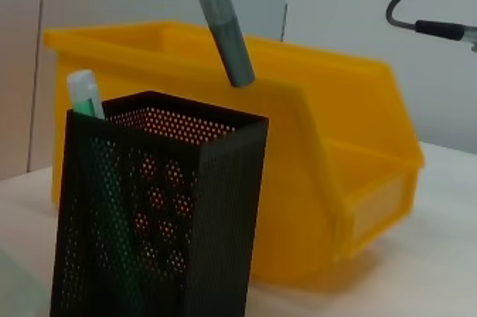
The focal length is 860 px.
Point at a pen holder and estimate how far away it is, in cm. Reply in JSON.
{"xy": [160, 187], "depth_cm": 37.8}
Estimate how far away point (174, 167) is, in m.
0.373
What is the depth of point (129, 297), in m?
0.392
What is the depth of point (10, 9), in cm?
59.8
